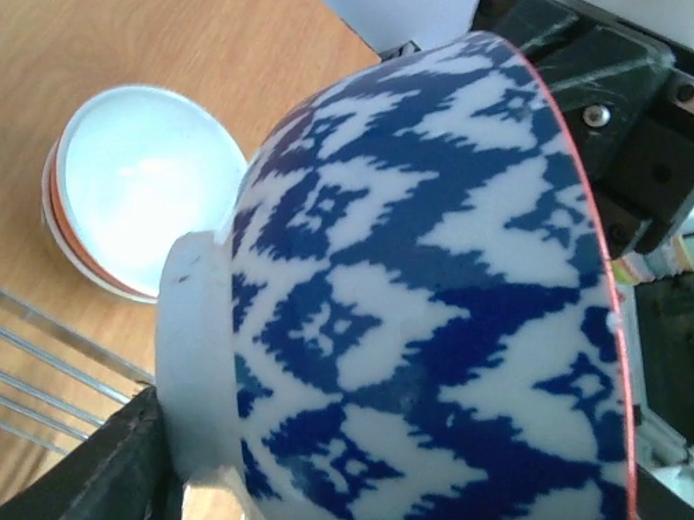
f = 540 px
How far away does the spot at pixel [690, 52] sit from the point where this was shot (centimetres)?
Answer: 15.6 centimetres.
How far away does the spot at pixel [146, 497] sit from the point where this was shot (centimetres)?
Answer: 6.5 centimetres.
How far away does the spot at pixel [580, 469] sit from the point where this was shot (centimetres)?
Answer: 5.6 centimetres.
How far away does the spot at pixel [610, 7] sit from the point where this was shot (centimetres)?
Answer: 17.4 centimetres.
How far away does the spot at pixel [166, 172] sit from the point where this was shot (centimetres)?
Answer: 32.1 centimetres.
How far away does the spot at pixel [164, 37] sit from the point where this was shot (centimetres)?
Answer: 41.3 centimetres.
